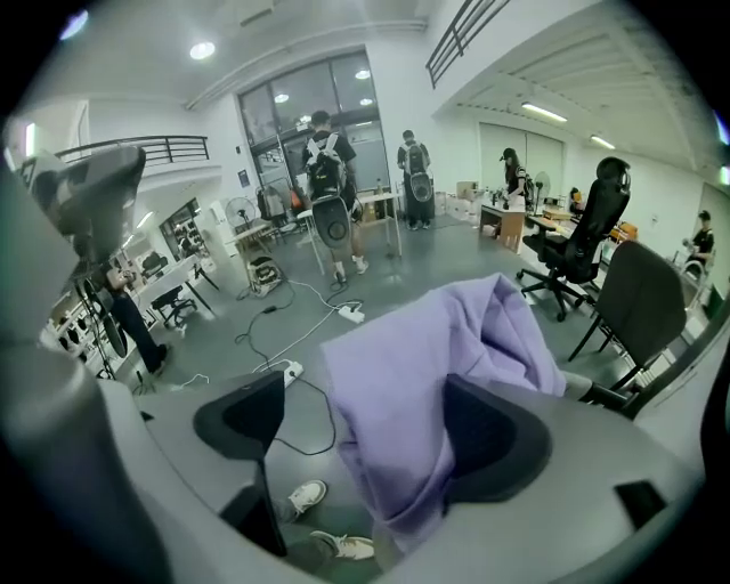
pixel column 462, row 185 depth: 4.085m
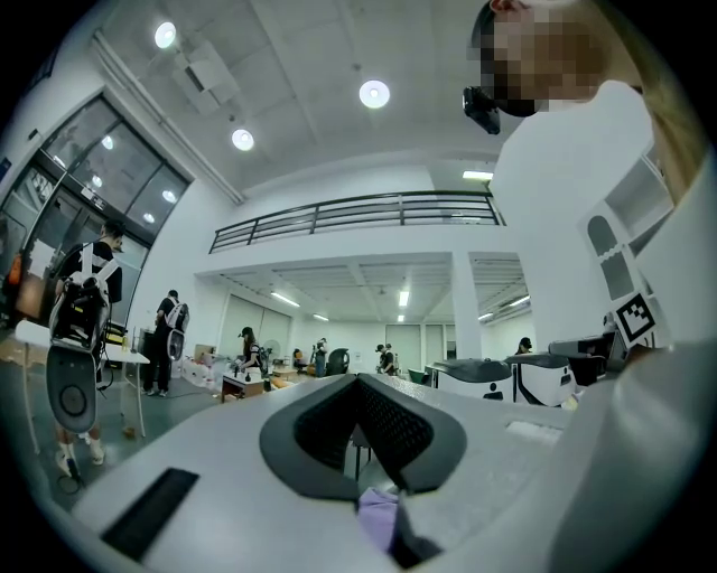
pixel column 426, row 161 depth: 3.367m
